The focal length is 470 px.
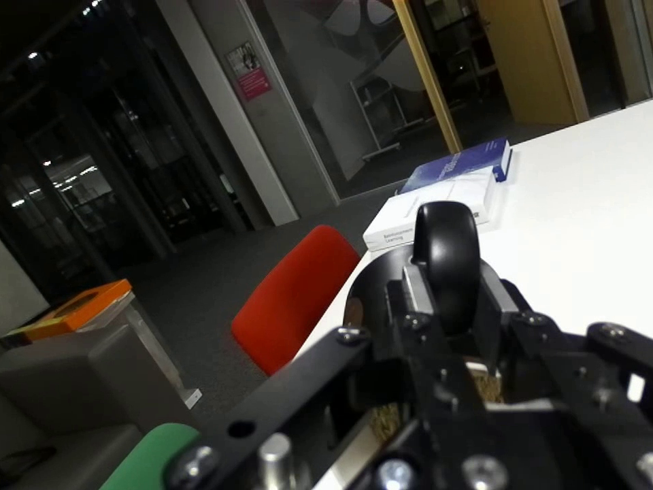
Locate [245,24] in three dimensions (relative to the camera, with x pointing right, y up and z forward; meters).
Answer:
(-0.683, 1.871, 4.012)

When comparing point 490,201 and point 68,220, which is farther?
point 68,220

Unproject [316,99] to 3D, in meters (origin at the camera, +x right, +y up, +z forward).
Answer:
(-0.090, 1.433, 4.586)

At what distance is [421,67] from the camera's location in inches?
142.17

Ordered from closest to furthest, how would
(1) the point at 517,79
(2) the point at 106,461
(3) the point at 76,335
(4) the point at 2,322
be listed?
1. (2) the point at 106,461
2. (3) the point at 76,335
3. (4) the point at 2,322
4. (1) the point at 517,79

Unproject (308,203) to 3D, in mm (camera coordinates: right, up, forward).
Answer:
(-171, 413, 4620)

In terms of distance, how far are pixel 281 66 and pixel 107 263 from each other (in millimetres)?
3724

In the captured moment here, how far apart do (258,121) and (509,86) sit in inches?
90.23

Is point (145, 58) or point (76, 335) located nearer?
point (76, 335)

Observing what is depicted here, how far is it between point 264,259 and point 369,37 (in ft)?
6.592

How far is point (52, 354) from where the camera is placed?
5.015ft

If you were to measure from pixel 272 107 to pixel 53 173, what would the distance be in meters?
3.384

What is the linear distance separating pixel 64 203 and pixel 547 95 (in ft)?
18.142

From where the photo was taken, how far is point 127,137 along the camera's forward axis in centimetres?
553.4

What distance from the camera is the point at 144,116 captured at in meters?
5.291

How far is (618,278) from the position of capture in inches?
19.13

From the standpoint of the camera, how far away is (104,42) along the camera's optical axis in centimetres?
500.8

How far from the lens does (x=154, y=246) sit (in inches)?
233.29

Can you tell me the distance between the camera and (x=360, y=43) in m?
3.851

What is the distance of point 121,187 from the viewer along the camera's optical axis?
5703 millimetres

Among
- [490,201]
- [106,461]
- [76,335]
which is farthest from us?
[76,335]

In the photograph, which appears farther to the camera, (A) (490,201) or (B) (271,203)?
(B) (271,203)

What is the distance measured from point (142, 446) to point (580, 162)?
0.827 meters
